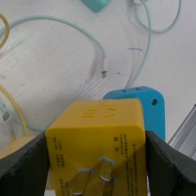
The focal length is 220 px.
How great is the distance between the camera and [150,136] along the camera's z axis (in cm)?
12.8

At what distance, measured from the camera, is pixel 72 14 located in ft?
0.86

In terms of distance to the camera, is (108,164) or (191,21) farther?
(191,21)

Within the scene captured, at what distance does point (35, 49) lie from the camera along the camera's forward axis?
241 millimetres

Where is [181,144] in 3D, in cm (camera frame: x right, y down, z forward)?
(12.6, 7.1, 32.4)

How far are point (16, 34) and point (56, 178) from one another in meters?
0.16

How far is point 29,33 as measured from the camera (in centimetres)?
23.9

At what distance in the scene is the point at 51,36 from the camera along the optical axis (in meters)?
0.25

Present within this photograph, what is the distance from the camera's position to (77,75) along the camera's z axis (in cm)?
26.0

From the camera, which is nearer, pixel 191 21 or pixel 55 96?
pixel 55 96

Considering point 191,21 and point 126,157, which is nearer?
point 126,157

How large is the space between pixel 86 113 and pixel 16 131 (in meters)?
0.11

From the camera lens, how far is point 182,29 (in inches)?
13.46

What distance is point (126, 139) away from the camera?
0.407ft

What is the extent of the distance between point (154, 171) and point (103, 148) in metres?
0.03

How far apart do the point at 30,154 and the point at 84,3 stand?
0.22 metres

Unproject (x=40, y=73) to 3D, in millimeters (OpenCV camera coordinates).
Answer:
(-62, -26, 242)

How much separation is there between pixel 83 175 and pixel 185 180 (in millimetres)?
74

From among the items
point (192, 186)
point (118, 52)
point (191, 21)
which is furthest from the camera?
point (191, 21)

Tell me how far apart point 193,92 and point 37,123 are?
0.25 m

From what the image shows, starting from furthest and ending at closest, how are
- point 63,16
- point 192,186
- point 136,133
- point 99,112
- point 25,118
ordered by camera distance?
1. point 63,16
2. point 25,118
3. point 99,112
4. point 136,133
5. point 192,186

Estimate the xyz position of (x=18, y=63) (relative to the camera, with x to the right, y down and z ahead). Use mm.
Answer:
(-82, -36, 233)

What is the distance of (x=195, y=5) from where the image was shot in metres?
0.36
